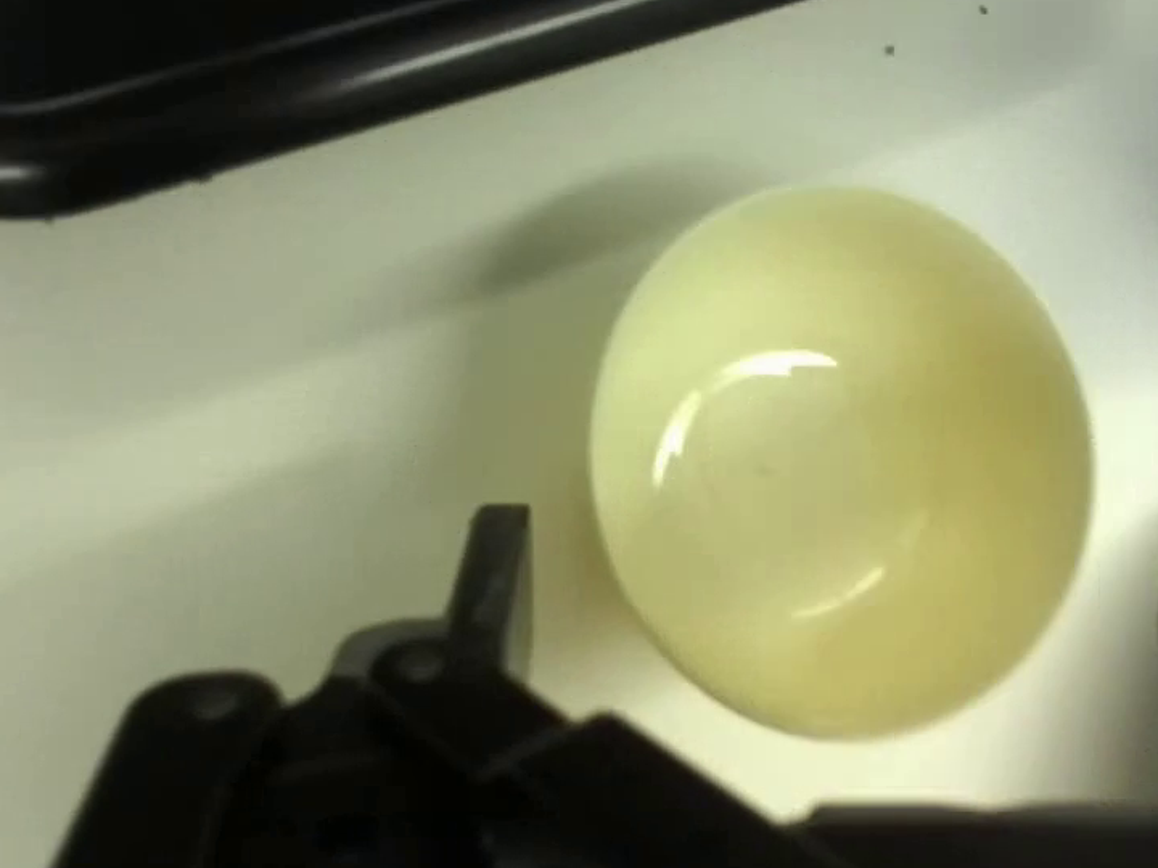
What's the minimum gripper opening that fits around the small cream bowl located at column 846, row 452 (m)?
0.080 metres.

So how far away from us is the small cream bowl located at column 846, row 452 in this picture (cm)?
20.8 centimetres.

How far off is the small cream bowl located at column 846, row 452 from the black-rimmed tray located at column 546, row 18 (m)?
0.090 metres.

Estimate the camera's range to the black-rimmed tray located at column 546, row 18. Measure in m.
0.177 metres.

